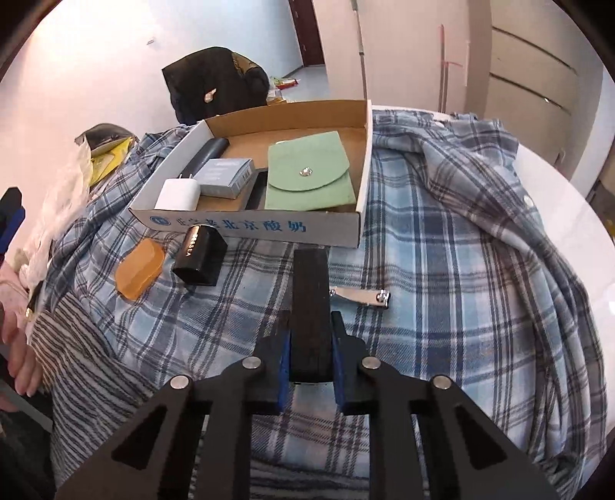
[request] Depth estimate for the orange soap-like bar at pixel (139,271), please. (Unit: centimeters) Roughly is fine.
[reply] around 18 cm
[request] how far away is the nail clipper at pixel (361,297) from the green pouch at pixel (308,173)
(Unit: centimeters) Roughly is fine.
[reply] around 11 cm
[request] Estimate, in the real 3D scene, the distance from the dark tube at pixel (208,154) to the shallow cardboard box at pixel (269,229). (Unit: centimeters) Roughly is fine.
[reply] around 18 cm
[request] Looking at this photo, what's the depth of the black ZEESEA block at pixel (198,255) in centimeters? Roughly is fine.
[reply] around 16 cm
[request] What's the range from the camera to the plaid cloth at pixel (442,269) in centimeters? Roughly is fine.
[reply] around 15 cm
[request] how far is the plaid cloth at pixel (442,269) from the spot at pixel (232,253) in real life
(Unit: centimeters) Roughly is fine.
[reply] around 17 cm
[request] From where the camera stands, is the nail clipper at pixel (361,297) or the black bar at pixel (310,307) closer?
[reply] the black bar
